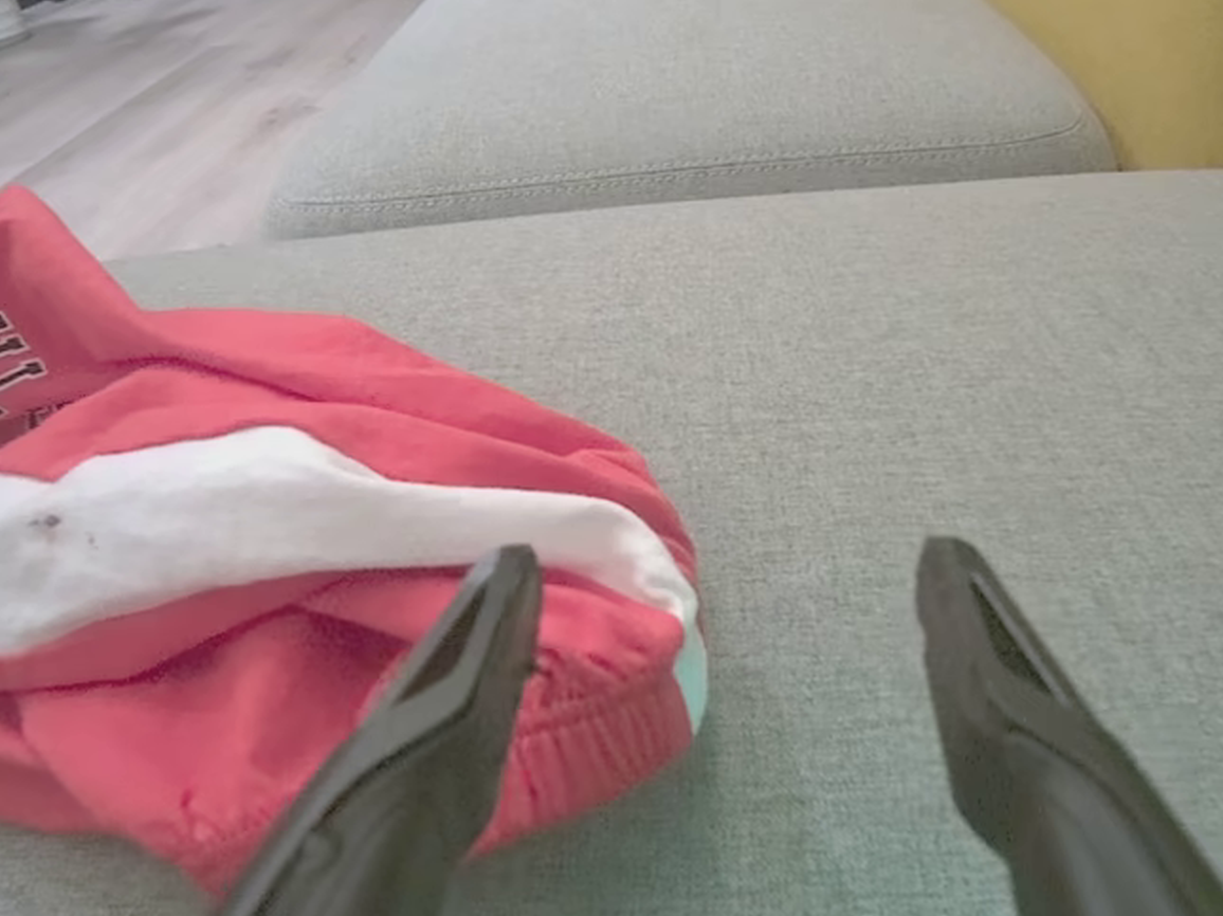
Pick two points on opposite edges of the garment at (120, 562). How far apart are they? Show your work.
Physical size: about 11.3 cm
Edge pixels: (19, 821), (219, 311)
Size in the image = sqrt((219 - 19)^2 + (821 - 311)^2) = 548 px
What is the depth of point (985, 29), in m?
0.67
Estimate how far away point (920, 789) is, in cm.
17.2
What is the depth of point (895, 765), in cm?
17.5
